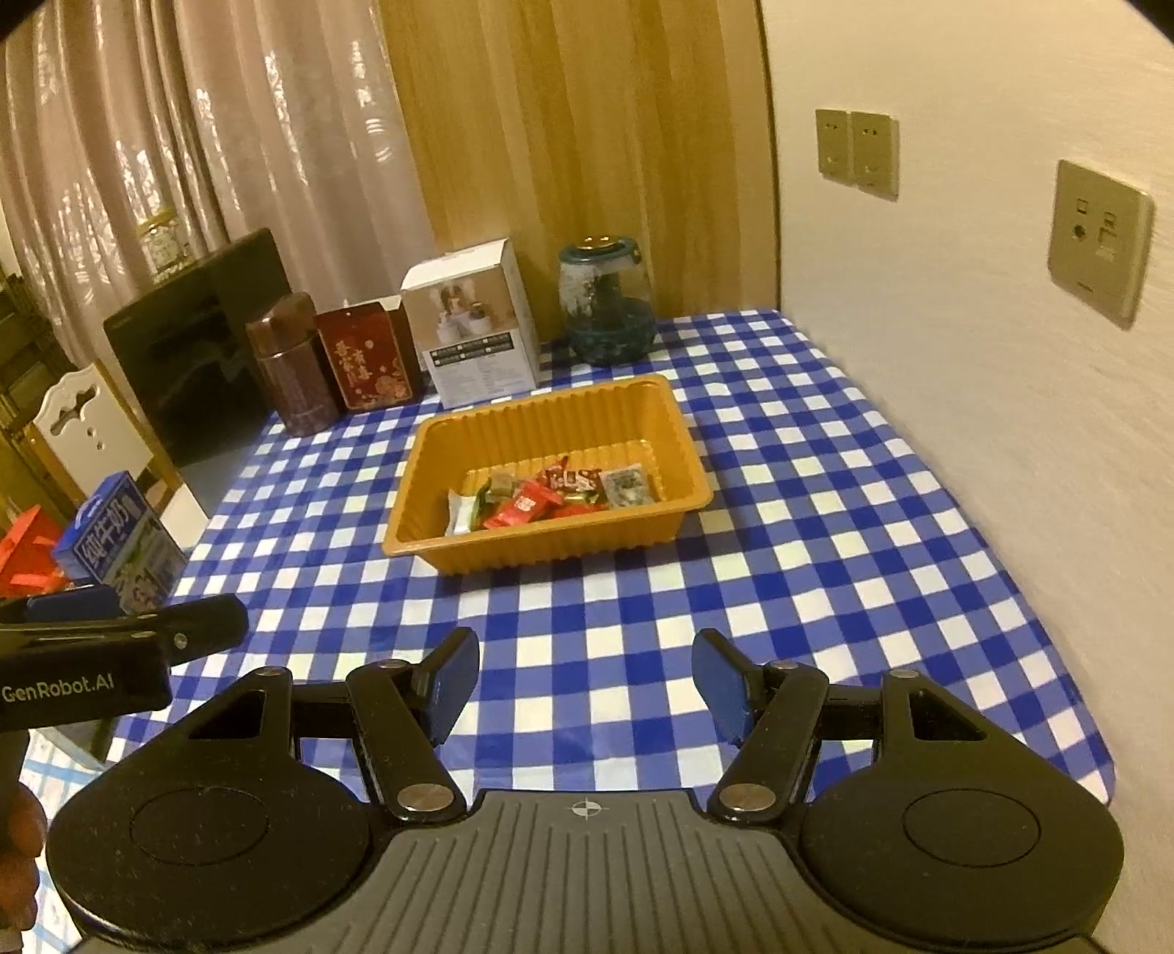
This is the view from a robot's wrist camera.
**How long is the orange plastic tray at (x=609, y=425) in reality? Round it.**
0.27m

